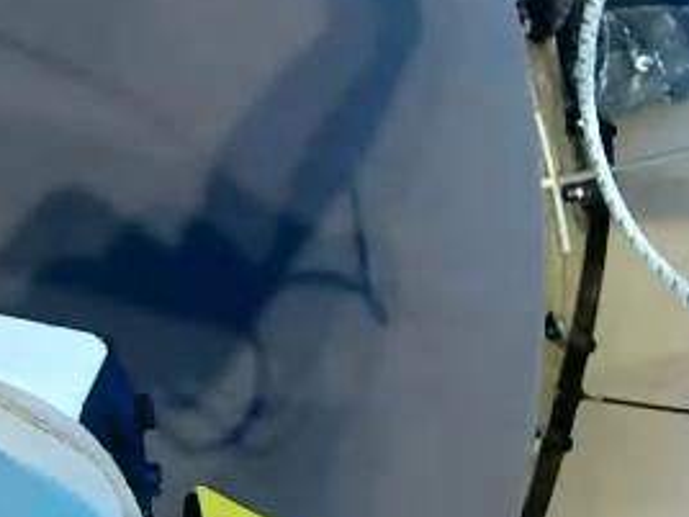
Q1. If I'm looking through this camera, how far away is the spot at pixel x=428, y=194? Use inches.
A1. ~20.5 inches.

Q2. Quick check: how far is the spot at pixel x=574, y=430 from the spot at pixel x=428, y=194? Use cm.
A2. ~151.8 centimetres.

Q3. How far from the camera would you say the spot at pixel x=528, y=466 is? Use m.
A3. ~0.581 metres.

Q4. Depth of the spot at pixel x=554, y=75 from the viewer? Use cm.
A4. ~195.0 centimetres.

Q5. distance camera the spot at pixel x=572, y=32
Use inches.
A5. ~75.1 inches.

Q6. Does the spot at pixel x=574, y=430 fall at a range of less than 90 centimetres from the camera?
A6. No.

